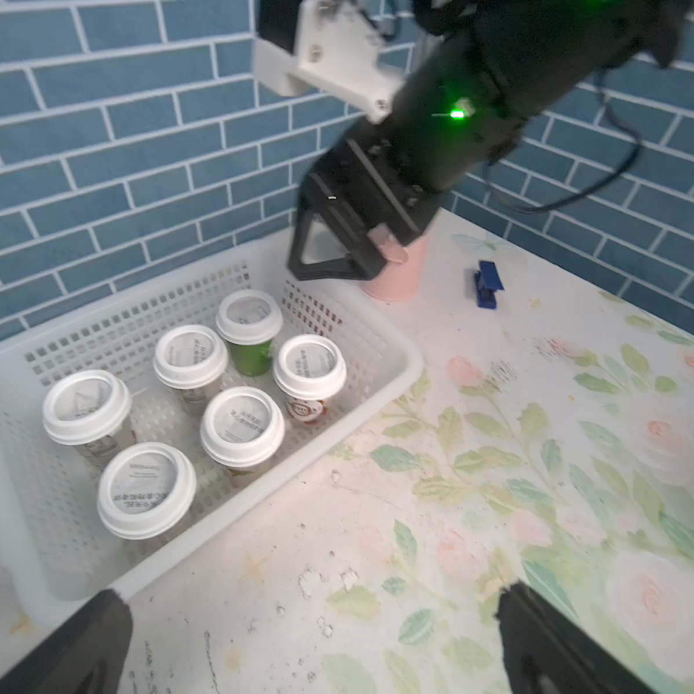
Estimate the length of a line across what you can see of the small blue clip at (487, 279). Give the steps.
Physical size ≈ 7.9 cm
Edges: (485, 260), (492, 309)
Apparent size = √((492 - 485)² + (309 - 260)²) = 49 px
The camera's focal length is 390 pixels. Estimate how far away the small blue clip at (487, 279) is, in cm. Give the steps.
Distance from the camera = focal length · physical size / apparent size = 390 · 7.9 / 49 = 62.9 cm
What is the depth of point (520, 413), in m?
0.455
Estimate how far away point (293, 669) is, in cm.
29.7
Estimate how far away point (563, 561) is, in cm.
35.4
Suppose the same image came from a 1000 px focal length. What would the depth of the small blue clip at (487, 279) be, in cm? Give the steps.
Distance from the camera = focal length · physical size / apparent size = 1000 · 7.9 / 49 = 161.2 cm
